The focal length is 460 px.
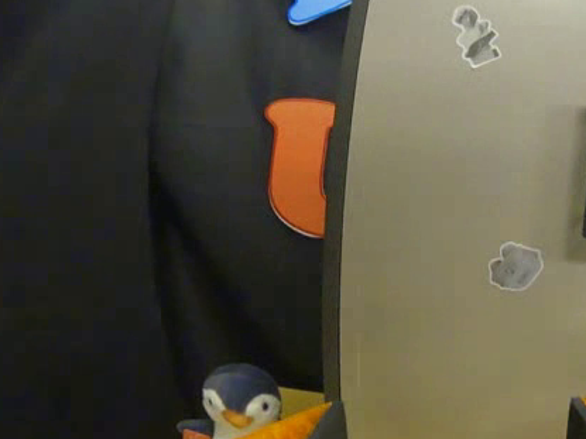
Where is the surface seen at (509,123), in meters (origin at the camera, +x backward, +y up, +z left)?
(-0.301, 0.084, -0.157)

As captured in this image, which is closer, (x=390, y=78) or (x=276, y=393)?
(x=390, y=78)

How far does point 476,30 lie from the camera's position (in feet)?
0.991

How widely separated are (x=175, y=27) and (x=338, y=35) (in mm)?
346

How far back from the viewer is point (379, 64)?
1.110 ft

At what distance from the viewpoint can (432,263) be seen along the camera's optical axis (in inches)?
13.42

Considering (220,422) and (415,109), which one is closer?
(415,109)

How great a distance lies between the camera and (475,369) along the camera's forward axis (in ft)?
1.125

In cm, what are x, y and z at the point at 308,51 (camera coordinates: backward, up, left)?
(-84.7, 37.2, -0.9)

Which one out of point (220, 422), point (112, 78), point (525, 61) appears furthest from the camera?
point (112, 78)

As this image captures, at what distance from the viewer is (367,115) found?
0.348m

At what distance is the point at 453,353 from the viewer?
34.7 cm

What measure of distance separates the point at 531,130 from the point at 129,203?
0.725 meters

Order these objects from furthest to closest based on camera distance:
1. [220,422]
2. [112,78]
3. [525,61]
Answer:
[112,78], [220,422], [525,61]

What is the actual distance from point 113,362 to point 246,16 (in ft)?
2.601

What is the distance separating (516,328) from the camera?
323mm

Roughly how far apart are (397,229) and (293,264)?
554 millimetres

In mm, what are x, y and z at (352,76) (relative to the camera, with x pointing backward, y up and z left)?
(-351, 131, -42)

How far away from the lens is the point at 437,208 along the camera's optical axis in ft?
1.092

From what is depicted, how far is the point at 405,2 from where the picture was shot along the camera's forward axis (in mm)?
323

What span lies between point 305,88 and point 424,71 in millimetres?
560

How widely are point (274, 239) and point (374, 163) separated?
55.5 centimetres

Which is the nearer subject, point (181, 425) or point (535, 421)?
point (535, 421)
